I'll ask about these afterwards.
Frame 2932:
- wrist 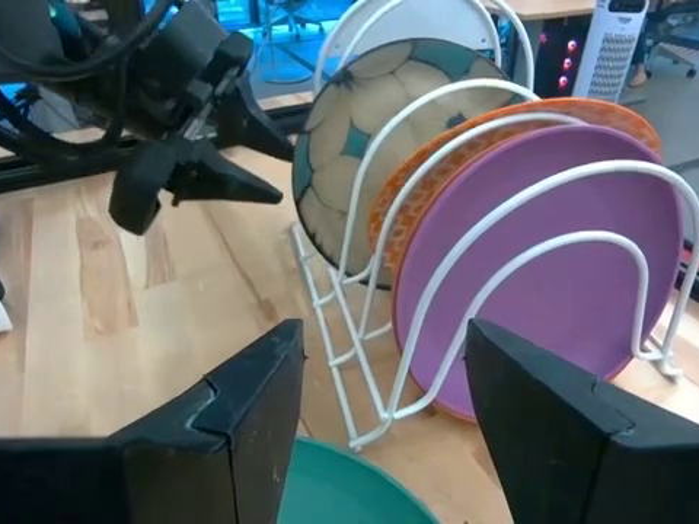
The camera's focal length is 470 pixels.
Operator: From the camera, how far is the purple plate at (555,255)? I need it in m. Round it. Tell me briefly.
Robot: Looks like 0.29 metres.
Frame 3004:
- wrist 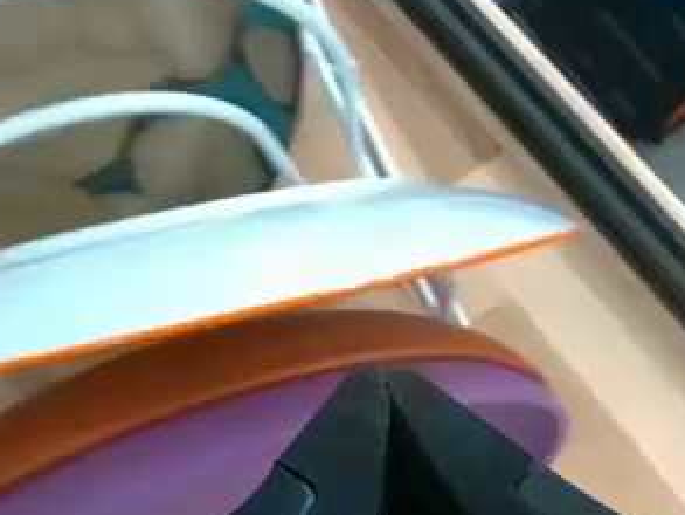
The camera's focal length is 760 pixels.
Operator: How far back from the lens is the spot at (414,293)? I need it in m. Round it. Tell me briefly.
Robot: I'd estimate 0.32 metres.
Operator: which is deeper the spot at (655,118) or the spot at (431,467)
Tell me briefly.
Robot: Farther: the spot at (655,118)
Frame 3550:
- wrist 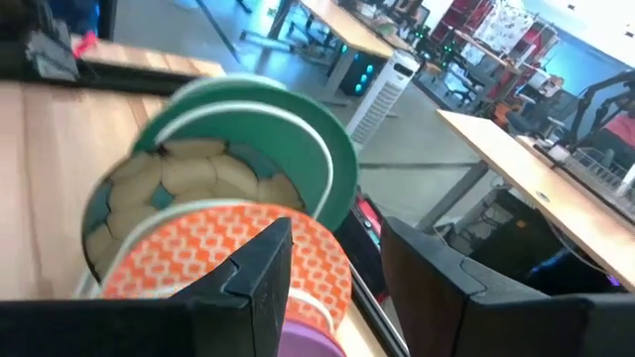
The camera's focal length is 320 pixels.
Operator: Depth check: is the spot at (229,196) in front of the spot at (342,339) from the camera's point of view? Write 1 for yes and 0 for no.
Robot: 1
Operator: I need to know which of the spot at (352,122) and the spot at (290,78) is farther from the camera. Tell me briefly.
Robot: That would be the spot at (290,78).
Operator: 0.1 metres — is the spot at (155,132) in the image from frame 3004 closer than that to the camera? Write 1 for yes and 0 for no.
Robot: 0
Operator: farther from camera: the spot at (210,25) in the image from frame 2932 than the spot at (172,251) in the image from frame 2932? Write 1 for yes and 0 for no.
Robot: 0
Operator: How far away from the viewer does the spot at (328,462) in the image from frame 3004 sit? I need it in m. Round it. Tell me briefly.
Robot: I'd say 0.07 metres.
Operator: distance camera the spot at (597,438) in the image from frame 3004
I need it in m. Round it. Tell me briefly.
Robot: It's about 0.31 metres away.
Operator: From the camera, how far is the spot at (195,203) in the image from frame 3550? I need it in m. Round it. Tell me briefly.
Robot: Somewhere near 0.25 metres.
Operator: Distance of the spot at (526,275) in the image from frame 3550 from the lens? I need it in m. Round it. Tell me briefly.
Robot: Somewhere near 1.99 metres.
